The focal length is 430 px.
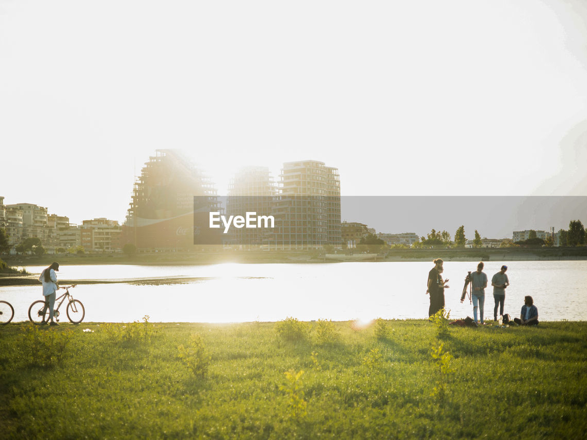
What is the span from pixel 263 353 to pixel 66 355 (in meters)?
5.74

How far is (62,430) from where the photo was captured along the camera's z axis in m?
7.60

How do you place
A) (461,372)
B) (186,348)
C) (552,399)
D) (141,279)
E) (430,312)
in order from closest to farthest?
(552,399)
(461,372)
(186,348)
(430,312)
(141,279)

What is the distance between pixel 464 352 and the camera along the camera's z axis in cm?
1312

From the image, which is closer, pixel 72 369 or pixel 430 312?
pixel 72 369

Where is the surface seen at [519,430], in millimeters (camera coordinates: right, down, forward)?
(4092, 3817, 7786)

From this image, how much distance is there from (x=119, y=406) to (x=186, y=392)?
4.87ft

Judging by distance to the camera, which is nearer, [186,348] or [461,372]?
[461,372]

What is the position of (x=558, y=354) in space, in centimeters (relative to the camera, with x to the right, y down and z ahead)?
(768, 392, 1248)

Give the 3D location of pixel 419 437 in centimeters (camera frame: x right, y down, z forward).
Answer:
(218, 378, 745)

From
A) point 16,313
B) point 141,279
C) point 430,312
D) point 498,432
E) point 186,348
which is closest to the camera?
point 498,432

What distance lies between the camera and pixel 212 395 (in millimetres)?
9354

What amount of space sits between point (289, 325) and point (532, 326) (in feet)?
33.5

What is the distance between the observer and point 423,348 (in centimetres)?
1351

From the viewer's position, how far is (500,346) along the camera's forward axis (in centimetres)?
1360

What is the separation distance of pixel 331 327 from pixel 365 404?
637cm

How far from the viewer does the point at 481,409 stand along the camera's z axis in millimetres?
8605

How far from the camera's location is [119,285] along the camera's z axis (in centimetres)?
6108

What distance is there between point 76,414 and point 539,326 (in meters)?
17.4

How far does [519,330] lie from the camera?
648 inches

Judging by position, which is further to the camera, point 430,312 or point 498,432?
point 430,312

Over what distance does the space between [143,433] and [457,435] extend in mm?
5482

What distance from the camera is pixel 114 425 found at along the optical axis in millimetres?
7769
